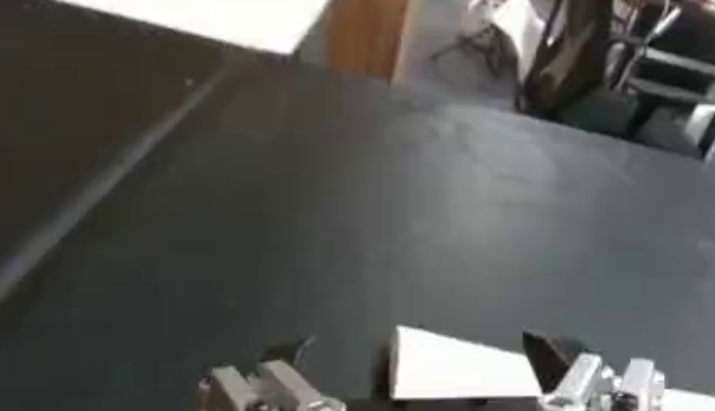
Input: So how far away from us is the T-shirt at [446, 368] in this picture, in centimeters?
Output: The T-shirt at [446, 368] sits about 24.8 centimeters away.
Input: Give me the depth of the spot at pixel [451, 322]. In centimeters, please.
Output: The depth is 28.8 centimeters.
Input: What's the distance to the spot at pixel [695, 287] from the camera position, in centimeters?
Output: 34.9 centimeters, roughly.
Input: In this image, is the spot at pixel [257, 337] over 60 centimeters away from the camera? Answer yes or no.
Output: No.
